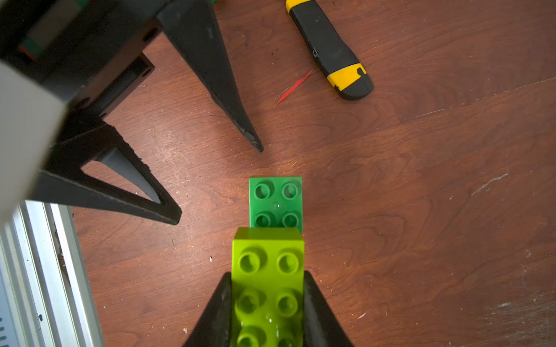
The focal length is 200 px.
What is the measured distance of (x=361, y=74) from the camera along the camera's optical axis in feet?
0.779

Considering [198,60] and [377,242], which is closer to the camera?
[198,60]

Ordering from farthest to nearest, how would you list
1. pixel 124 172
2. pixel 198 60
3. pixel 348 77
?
pixel 348 77 > pixel 124 172 > pixel 198 60

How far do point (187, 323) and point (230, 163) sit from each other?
0.653ft

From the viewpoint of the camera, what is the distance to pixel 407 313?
265mm

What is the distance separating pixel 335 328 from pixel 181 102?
0.257 m

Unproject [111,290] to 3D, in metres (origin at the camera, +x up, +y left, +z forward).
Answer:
(-0.139, 0.213, 0.243)

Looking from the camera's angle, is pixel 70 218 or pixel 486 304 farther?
pixel 486 304

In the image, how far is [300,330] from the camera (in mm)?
84

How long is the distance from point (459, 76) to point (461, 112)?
0.042 m

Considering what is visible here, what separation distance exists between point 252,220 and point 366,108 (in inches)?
8.42

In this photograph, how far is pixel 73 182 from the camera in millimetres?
86

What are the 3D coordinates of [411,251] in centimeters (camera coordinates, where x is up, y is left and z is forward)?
(-9.2, -16.8, 26.3)

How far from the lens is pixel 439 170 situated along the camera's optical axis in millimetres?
261

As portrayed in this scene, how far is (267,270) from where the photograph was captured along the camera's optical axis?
84 millimetres

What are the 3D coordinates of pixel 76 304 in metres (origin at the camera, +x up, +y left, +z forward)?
(-0.154, 0.255, 0.239)

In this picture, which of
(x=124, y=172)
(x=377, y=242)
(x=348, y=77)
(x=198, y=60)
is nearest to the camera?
(x=198, y=60)

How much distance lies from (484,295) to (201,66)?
397mm

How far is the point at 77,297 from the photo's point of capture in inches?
9.42

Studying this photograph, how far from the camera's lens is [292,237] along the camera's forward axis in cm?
9.0

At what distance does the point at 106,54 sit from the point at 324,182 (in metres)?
0.226

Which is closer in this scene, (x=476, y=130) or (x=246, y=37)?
(x=246, y=37)

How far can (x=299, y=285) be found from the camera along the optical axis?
8.5 cm
